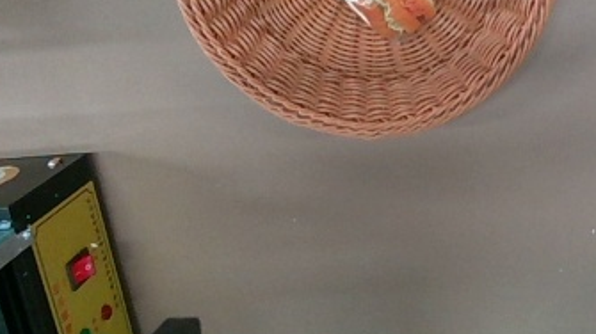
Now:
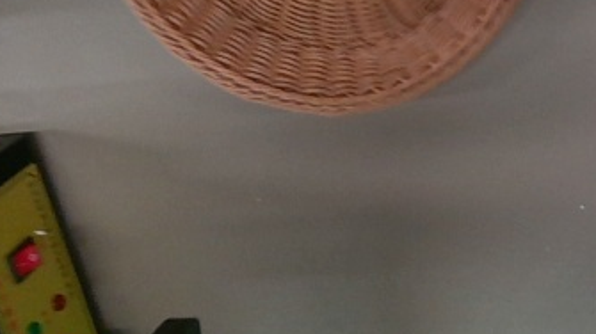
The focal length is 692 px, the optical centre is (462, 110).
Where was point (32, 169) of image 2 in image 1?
[90, 186]
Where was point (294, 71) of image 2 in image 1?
[335, 99]
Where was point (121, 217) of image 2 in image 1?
[166, 234]
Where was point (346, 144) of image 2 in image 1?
[377, 169]
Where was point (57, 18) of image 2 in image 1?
[123, 49]
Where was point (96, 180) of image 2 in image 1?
[146, 198]
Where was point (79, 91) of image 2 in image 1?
[136, 116]
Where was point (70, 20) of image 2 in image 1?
[134, 51]
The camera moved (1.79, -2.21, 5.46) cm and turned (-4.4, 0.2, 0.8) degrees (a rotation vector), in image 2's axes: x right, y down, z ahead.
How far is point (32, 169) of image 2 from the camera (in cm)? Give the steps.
Match in image 1: (90, 186)
Lens distortion: small
Without the rotation = (90, 186) rotated by (4.4, -0.2, -0.8) degrees = (90, 138)
Parallax in x = 90 − 32 = 58 px
Pixels from centre = 90 − 462 = -372 px
Depth = (focal length × move right − pixels from centre × move ahead) / parallax = (692 × 1.79 − (-372) × 5.46) / 58 = (1238.68 − (-2031.12)) / 58 = 3269.8 / 58 = 56.4 cm
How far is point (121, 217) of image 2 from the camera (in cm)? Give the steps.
Match in image 1: (166, 234)
Lens distortion: small
Without the rotation = (166, 234) rotated by (4.4, -0.2, -0.8) degrees = (168, 184)
Parallax in x = 168 − 121 = 47 px
Pixels from centre = 168 − 462 = -294 px
Depth = (focal length × move right − pixels from centre × move ahead) / parallax = (692 × 1.79 − (-294) × 5.46) / 47 = (1238.68 − (-1605.24)) / 47 = 2843.92 / 47 = 60.5 cm
